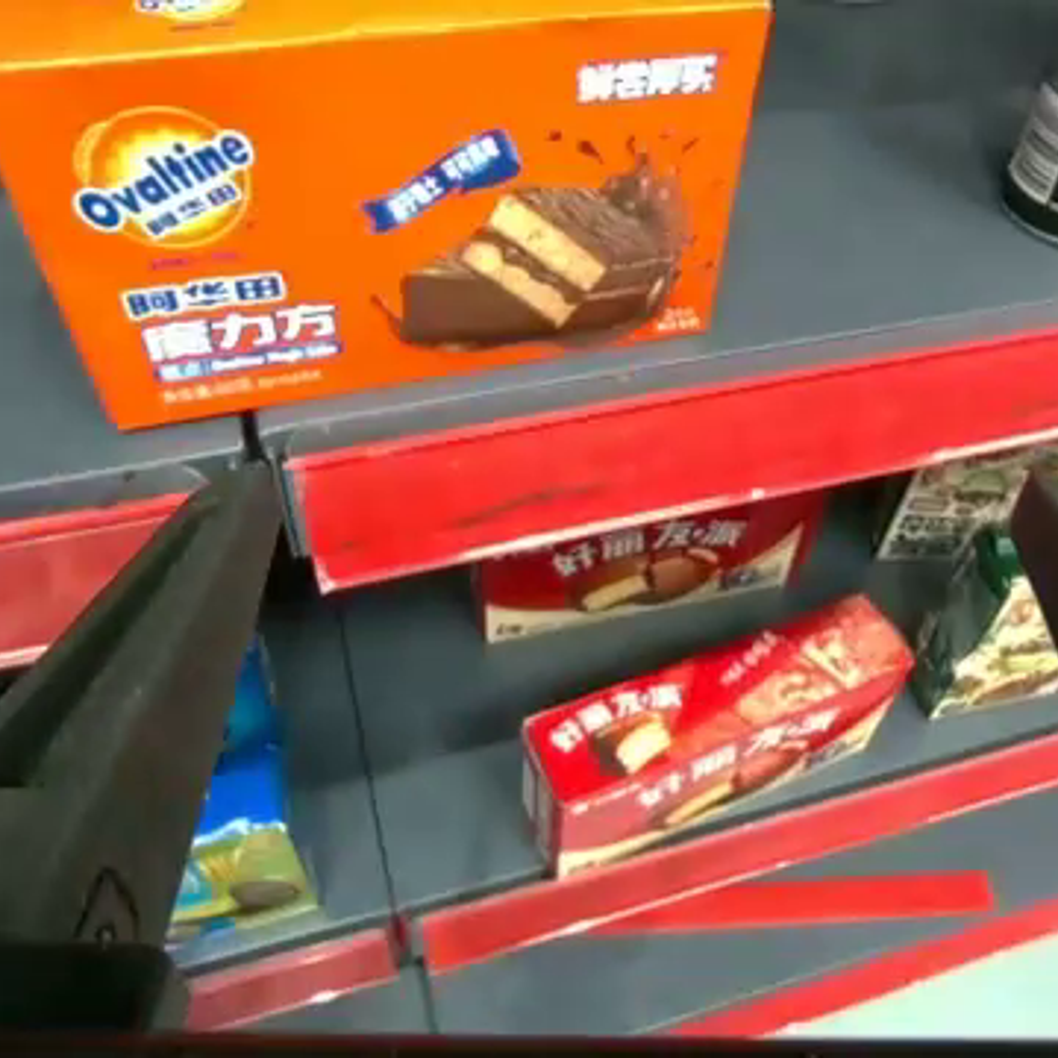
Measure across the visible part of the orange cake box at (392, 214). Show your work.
Real span ≈ 18.0 cm
Endpoints: (19, 214), (730, 214)
Span in the image = 730 - 19 = 711 px
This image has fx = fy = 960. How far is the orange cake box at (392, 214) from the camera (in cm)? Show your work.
Distance = focal length * real span / span in the image = 960 * 18.0 / 711 = 24.3 cm
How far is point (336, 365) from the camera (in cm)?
27.4
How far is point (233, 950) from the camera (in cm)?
57.4
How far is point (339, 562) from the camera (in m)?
0.290
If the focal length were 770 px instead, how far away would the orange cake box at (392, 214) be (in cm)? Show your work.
Distance = focal length * real span / span in the image = 770 * 18.0 / 711 = 19.5 cm
